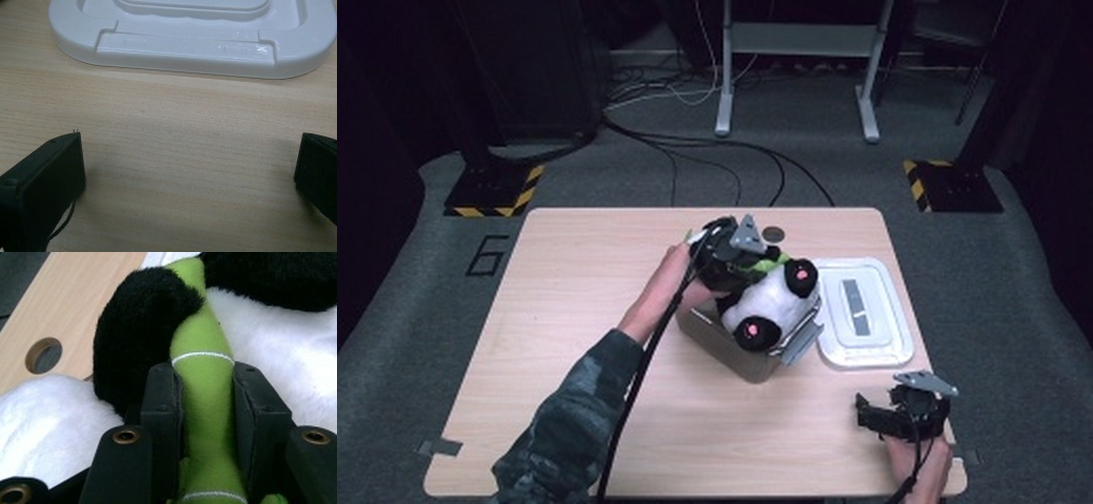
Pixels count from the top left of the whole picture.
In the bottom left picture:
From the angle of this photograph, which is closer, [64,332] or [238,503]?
[238,503]

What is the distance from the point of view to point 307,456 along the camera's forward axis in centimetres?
6.4

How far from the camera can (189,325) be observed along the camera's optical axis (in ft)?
0.340

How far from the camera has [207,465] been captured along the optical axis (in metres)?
0.083

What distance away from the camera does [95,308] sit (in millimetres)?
390

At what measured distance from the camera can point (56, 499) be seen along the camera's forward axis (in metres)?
0.064

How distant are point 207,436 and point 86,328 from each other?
1.056 ft

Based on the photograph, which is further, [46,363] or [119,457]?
[46,363]

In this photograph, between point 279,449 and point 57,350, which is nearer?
point 279,449

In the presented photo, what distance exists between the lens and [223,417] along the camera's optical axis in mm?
89

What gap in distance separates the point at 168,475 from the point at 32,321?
388 mm

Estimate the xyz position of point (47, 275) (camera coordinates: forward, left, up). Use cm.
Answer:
(43.9, 16.8, 14.2)

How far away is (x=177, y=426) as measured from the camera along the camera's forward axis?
0.074 meters

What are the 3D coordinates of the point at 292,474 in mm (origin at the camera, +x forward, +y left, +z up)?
(70, -28, -21)

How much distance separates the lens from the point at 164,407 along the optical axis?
0.247 feet

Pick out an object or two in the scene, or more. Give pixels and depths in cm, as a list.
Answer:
- green plush stalk (206,395): 8.9 cm

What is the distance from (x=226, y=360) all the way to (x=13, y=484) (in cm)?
6.4
